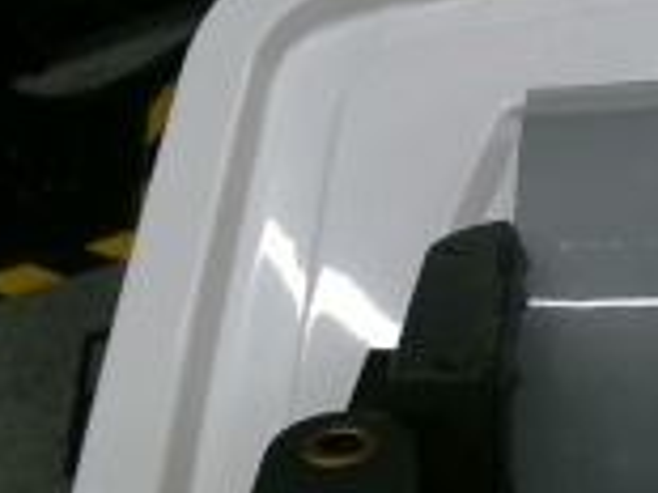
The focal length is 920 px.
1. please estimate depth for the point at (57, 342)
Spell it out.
one hundred thirty-five centimetres
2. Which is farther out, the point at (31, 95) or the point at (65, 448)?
the point at (31, 95)
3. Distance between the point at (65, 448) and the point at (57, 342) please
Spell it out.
seventeen centimetres
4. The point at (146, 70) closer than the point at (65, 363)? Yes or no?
no
